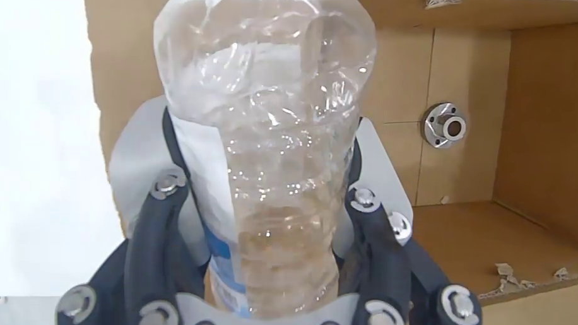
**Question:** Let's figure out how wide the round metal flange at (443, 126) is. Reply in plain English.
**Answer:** A grasp on the round metal flange at (443, 126) requires a jaw opening of about 1.9 inches.

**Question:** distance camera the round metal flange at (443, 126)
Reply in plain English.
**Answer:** The range from the camera to the round metal flange at (443, 126) is 12.7 inches.

